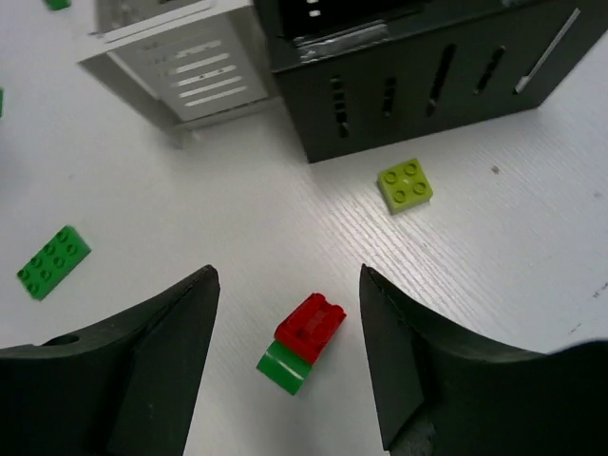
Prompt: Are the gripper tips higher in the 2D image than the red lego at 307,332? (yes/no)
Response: Yes.

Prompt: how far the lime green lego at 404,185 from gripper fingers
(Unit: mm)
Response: The gap is 190 mm.

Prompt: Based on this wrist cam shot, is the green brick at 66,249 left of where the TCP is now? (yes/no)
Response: yes

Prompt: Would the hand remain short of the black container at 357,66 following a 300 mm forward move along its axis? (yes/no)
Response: no

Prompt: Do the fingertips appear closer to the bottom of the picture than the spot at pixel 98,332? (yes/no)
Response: No.

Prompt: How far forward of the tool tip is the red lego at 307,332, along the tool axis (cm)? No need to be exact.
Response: The red lego at 307,332: 3 cm.

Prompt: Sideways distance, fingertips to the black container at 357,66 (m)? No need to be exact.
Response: Should be 0.04 m right.

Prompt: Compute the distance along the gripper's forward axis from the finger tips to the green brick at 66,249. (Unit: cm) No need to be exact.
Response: Approximately 12 cm.

